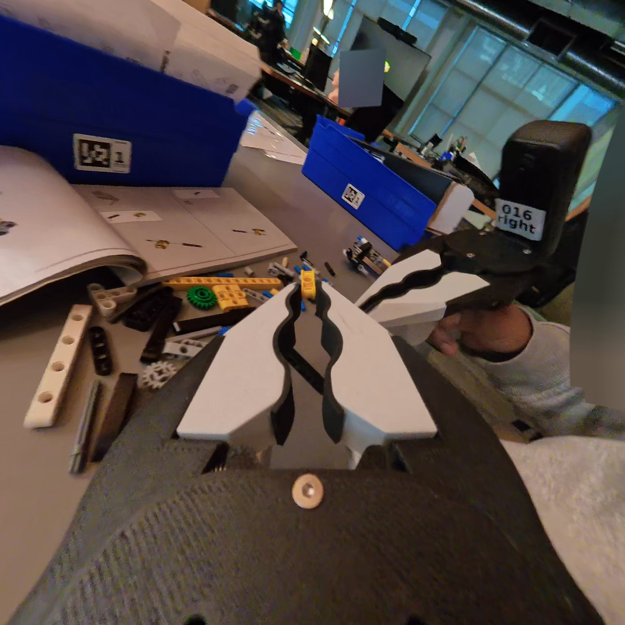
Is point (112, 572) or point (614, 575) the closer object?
point (112, 572)

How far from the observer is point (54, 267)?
5.40 inches

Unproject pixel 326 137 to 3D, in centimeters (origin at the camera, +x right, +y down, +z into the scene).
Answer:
(2.7, -32.5, 48.7)

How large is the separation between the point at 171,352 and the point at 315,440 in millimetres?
108

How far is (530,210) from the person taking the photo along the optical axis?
0.646ft

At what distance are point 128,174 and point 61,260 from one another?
15.5 centimetres

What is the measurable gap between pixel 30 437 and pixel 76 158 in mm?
215

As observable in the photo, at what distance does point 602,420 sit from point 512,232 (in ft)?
0.63

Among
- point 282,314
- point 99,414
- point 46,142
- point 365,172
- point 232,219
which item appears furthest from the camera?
point 365,172

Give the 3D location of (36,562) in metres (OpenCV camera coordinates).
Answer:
(-0.099, 0.090, 0.094)

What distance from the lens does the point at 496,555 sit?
43 mm

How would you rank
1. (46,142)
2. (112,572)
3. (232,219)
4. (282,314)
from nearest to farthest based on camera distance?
1. (112,572)
2. (282,314)
3. (46,142)
4. (232,219)

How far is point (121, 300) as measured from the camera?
0.17 metres

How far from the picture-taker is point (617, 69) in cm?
364.6

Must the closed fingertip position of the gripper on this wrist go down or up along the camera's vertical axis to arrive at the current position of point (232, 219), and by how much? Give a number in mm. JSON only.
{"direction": "up", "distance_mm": 92}

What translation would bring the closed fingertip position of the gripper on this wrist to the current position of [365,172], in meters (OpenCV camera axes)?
(0.095, -0.237, 0.318)

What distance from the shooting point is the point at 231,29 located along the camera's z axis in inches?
118.71

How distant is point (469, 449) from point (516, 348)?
0.23m

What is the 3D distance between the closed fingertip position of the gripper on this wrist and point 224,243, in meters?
0.15

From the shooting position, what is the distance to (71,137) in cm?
19.9

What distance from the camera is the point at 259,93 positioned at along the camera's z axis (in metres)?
4.53

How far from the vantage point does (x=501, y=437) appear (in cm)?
28.2

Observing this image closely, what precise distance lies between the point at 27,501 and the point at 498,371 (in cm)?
34.2

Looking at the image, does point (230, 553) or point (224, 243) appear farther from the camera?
point (224, 243)

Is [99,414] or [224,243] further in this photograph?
[224,243]

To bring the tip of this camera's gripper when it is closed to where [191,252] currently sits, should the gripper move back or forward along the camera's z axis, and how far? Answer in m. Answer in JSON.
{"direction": "forward", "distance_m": 0.074}

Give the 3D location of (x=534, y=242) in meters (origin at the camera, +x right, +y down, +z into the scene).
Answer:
(0.179, -0.057, 0.211)
